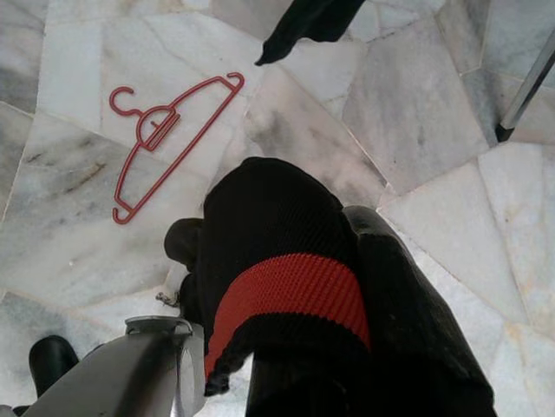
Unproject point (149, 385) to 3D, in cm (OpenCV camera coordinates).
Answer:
(-9.3, 12.8, 25.0)

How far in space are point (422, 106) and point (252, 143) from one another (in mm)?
375

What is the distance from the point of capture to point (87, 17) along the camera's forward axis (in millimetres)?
693

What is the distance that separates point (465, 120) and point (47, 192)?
85.4 centimetres

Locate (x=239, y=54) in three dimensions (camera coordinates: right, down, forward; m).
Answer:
(-0.082, -0.306, 0.715)

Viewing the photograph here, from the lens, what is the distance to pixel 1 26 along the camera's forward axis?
0.677 meters

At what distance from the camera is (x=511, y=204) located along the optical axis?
75.9 cm

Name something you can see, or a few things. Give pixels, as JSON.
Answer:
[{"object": "red band", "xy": [286, 295]}]

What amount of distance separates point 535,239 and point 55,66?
1.043 meters

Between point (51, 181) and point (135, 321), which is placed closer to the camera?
point (135, 321)

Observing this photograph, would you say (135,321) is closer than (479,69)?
Yes

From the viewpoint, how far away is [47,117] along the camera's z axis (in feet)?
2.166

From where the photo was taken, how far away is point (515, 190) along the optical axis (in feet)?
2.506

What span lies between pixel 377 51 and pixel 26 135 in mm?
719

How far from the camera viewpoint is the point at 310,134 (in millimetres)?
713

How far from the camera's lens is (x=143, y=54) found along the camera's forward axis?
0.693 metres

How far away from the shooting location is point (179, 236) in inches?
21.36

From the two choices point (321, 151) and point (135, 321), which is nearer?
point (135, 321)
